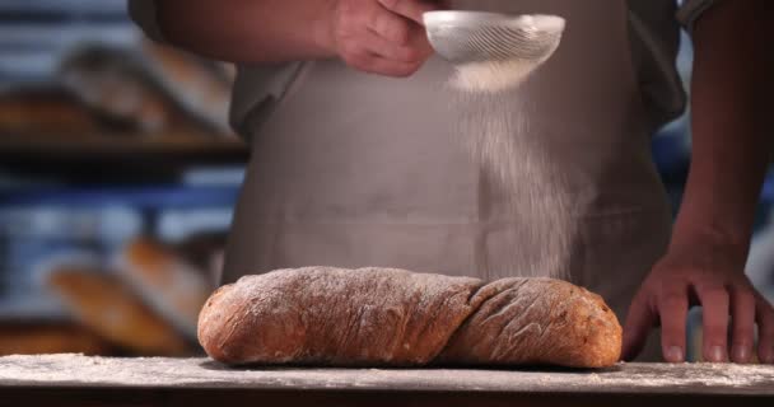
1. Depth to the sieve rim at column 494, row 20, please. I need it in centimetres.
~139.6 centimetres.
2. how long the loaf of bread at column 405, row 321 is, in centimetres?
~32.6 centimetres.
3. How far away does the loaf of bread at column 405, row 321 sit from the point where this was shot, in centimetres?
~127.6 centimetres.
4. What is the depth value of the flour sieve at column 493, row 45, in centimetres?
~143.0 centimetres.
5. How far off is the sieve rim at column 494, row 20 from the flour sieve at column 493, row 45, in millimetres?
~38 millimetres.
